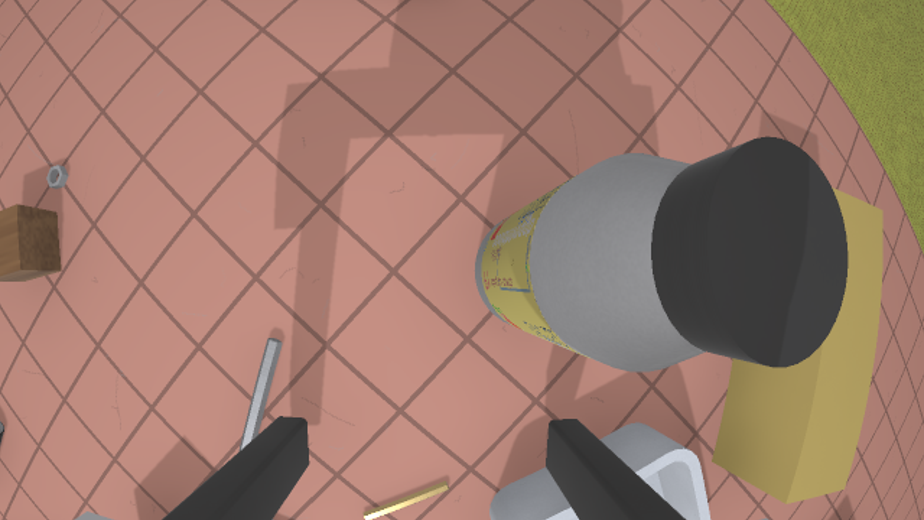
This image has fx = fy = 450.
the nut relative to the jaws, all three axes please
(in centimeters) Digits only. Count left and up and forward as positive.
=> 17.3, 10.7, 0.4
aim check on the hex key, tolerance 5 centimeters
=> no
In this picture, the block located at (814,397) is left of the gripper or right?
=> right
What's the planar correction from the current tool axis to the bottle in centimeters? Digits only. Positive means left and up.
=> -3.2, 6.0
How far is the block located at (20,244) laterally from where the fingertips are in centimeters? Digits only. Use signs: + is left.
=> 16.6
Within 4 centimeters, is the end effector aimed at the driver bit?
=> yes
